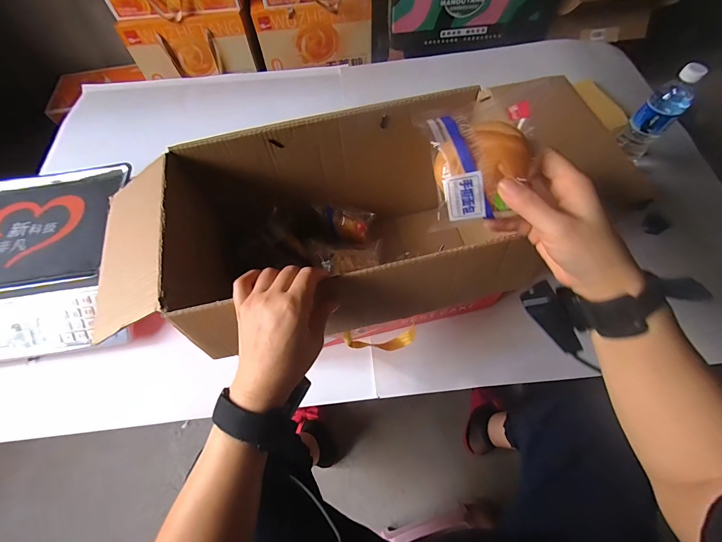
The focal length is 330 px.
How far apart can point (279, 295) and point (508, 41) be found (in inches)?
50.11

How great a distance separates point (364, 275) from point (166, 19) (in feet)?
4.134

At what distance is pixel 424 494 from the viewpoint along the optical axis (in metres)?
0.847

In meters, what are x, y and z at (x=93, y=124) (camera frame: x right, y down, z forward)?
(-0.734, -0.403, 0.905)

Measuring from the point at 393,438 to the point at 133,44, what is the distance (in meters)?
1.496

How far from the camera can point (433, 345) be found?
0.550 metres

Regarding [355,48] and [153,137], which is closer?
[153,137]

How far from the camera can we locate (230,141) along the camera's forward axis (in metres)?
0.443

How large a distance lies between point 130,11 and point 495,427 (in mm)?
1628

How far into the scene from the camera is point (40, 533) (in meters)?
0.841

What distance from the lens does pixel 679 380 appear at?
0.850 ft

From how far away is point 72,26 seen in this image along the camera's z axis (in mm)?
1265

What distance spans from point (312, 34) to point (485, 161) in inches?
45.89

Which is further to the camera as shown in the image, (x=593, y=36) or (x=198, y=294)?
(x=593, y=36)

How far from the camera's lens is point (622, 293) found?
0.843ft

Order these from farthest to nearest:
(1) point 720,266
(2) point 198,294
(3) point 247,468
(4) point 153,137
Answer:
1. (4) point 153,137
2. (1) point 720,266
3. (2) point 198,294
4. (3) point 247,468

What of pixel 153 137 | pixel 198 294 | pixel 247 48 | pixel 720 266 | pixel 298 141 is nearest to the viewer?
pixel 198 294

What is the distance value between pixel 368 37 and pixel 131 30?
0.784 metres

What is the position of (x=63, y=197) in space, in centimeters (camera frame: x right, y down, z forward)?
(-55.6, -13.7, 61.6)

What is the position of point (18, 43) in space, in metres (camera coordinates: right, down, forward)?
(-1.280, -0.848, 1.229)

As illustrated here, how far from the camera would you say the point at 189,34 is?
1.093m

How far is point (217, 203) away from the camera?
54.7 centimetres

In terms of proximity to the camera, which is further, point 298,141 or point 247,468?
point 298,141
